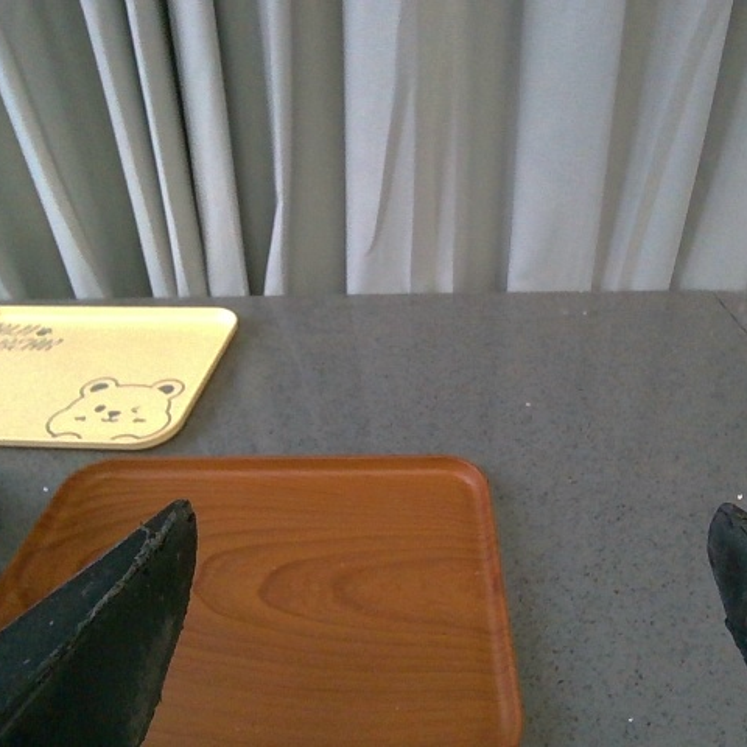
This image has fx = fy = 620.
**In the photo, does the brown wood-grain tray at <347, 621> appear to the left of the hand? Reply YES or NO.**
YES.

**Along the approach axis only, how far from the fingertips to the brown wood-grain tray at <347, 621>? In inches, please.**
Approx. 6 in.

**Looking through the gripper camera, what's the vertical distance between the gripper's aim line and the brown wood-grain tray at <347, 621>? In inches, please.**
9 in down.

